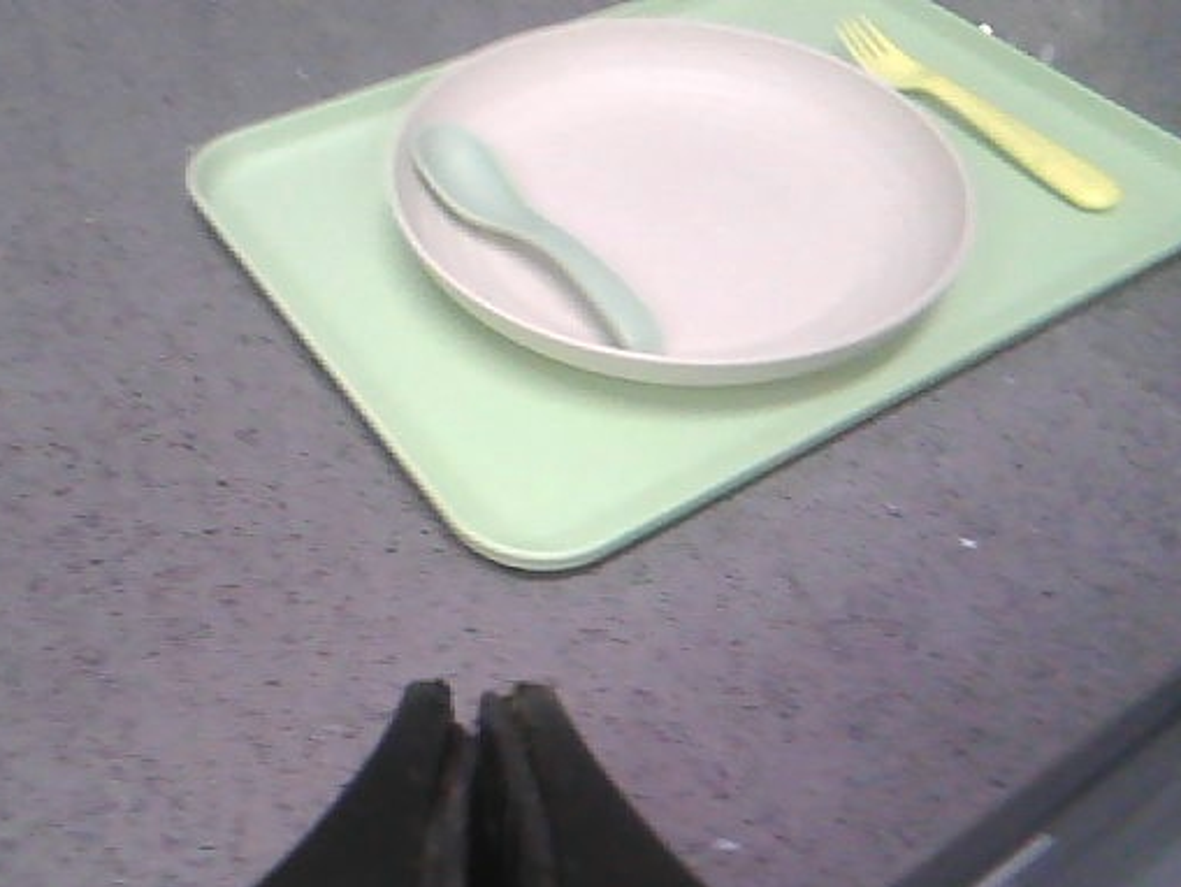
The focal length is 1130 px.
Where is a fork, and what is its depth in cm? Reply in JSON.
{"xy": [1042, 156], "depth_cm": 49.7}
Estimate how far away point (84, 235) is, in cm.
46.9
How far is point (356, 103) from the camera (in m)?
0.516
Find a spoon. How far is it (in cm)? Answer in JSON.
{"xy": [465, 175], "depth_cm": 46.5}
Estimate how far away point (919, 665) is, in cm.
33.7
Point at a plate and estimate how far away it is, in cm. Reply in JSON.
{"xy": [785, 210], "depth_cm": 47.3}
